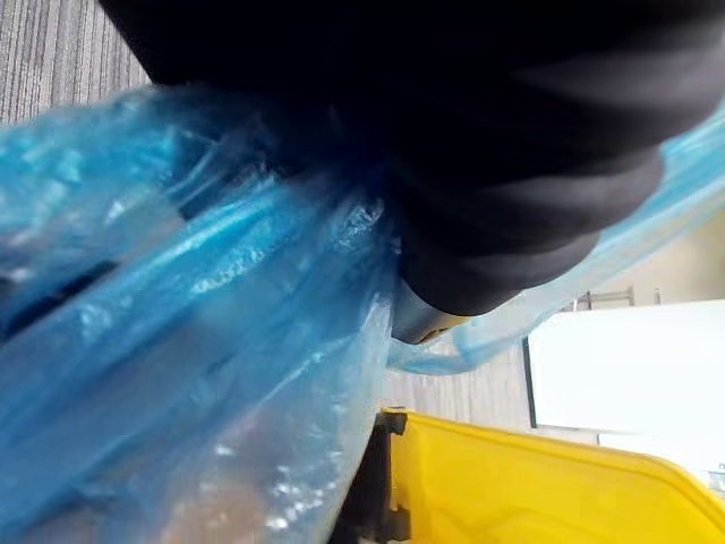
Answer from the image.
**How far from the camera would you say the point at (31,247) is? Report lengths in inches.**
Depth: 3.2 inches.

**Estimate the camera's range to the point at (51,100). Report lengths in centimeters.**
Estimated at 50.0 centimeters.

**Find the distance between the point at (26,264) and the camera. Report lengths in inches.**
Maybe 3.2 inches.

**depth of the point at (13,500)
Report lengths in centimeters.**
It's 7.5 centimeters away.

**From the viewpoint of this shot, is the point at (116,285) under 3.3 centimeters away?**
Nope

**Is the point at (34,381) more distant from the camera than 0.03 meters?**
Yep

